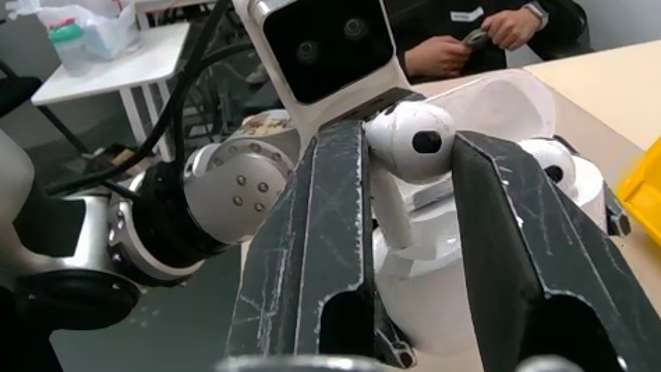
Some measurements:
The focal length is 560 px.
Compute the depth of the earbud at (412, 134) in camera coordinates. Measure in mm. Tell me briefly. Measured from the camera, the earbud at (412, 134) is 96 millimetres away.
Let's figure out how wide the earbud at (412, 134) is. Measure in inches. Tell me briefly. The earbud at (412, 134) is roughly 0.6 inches across.
